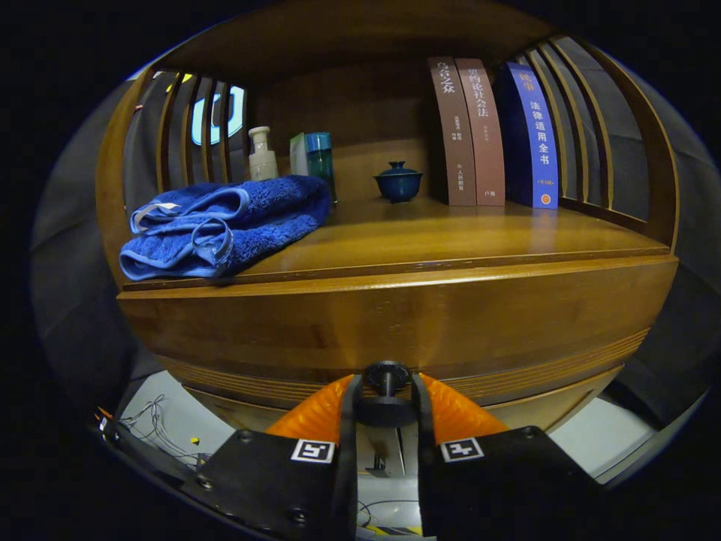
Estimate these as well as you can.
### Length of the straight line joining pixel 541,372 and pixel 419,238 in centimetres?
Looks like 13.5 cm.

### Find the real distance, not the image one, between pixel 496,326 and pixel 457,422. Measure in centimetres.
Estimated: 6.0 cm.

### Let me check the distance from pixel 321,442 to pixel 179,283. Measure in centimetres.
I'd say 15.4 cm.

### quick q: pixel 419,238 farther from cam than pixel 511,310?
Yes.

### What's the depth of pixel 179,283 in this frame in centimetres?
Depth: 14.4 cm.

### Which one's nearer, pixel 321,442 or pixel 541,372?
Pixel 321,442 sits closer.

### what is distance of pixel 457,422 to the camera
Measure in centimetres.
Approximately 7.5 cm.

